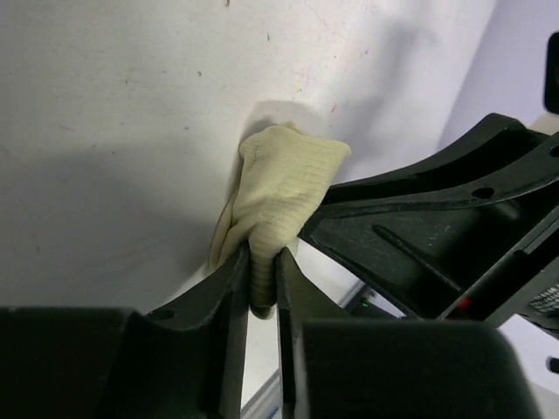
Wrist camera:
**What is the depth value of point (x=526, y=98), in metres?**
~0.570 metres.

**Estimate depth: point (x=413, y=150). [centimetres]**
~46.3 centimetres.

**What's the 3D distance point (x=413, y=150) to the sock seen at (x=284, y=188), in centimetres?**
~37.9 centimetres.

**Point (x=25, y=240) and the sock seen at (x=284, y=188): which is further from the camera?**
The sock seen at (x=284, y=188).

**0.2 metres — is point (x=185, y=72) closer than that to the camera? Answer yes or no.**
Yes.

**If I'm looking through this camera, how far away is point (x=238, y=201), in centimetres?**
~14.1 centimetres.

